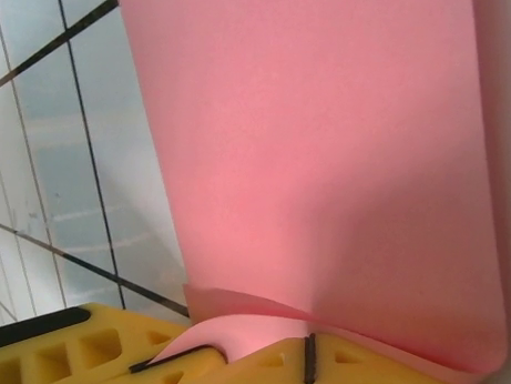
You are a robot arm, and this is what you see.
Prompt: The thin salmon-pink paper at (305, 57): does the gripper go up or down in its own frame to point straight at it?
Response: In the gripper's frame, the vertical direction toward the thin salmon-pink paper at (305, 57) is up.

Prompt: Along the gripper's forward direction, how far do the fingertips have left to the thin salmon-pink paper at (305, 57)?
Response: The thin salmon-pink paper at (305, 57) is 18 millimetres ahead.

